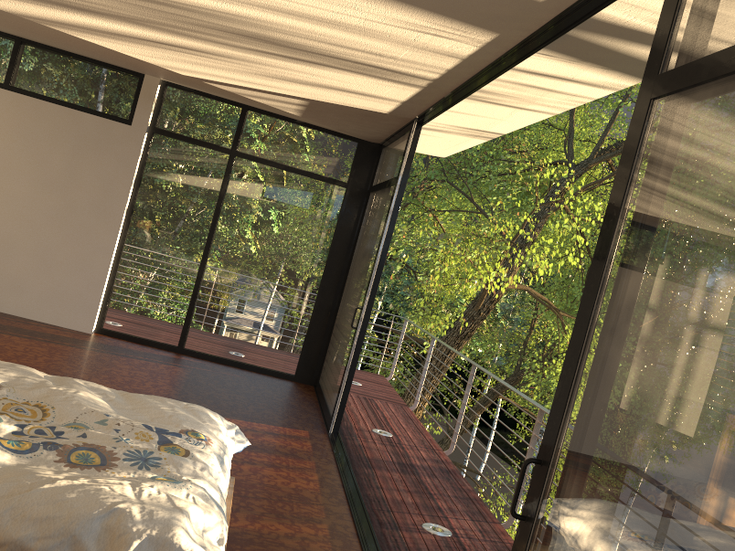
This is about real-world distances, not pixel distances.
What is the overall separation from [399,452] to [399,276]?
47560 mm

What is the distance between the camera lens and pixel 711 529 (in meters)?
1.37

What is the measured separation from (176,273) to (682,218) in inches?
259

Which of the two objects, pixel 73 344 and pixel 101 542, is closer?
pixel 101 542

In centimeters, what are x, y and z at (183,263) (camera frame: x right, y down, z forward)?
(-177, -11, 783)

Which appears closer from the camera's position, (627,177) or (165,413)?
(627,177)

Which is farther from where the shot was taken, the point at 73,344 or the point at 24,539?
the point at 73,344

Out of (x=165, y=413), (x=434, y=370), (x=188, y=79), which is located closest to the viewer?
(x=165, y=413)

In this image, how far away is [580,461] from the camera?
6.32 feet

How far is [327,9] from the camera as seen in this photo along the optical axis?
3.40 m

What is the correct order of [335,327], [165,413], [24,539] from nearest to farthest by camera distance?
[24,539]
[165,413]
[335,327]

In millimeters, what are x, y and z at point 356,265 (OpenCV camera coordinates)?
(-93, -90, 7276)

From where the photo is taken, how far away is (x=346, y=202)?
7988mm

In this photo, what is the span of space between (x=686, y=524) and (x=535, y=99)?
3.75 meters

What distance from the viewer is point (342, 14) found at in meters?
3.44

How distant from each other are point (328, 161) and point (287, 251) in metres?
0.98

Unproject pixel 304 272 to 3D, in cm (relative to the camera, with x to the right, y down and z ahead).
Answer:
(-61, -3, 798)

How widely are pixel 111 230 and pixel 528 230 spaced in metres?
6.63

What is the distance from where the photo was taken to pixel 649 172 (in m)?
1.97

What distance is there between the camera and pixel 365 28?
11.9ft

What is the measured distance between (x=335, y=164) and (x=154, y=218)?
1.81 meters

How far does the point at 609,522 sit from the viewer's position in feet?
5.63

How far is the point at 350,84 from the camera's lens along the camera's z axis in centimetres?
504
